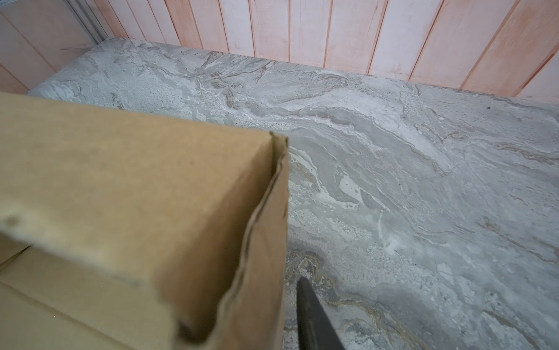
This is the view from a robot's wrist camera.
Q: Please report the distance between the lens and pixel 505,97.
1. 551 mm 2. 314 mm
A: 2
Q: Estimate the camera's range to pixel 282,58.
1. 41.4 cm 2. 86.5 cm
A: 1
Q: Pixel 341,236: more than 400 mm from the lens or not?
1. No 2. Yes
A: 1
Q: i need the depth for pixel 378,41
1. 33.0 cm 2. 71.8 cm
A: 1
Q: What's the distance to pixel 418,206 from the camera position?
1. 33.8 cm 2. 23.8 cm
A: 2
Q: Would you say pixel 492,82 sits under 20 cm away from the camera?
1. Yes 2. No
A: 2
